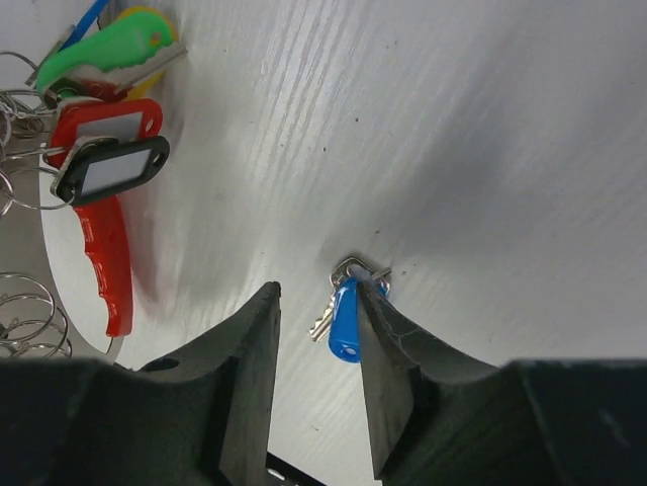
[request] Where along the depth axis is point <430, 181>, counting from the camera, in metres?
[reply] 0.142
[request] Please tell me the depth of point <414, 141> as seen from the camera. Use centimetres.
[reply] 13.8
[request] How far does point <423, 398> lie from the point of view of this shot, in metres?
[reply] 0.055
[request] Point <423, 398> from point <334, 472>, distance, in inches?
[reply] 8.6
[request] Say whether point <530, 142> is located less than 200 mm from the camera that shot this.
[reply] yes
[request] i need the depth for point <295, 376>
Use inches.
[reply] 8.3
